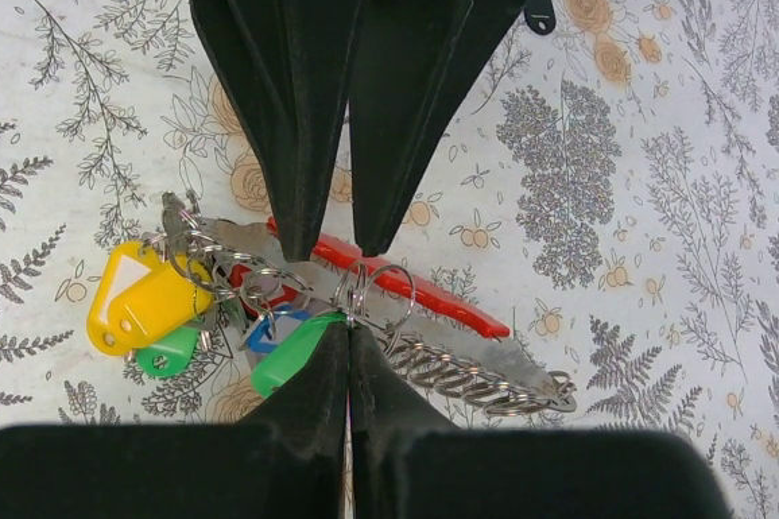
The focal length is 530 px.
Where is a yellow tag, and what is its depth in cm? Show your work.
Position in the image: (163, 299)
Opposite edges: (138, 281), (173, 329)
Apparent size = sqrt((173 - 138)**2 + (329 - 281)**2) = 59 px
True size ~ 2.2 cm
Depth = focal length * true size / apparent size = 530 * 2.2 / 59 = 19.8 cm
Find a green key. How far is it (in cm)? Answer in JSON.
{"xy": [291, 353], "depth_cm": 16.2}
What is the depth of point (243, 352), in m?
0.23
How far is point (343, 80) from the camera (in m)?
0.11
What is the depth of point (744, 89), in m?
0.38
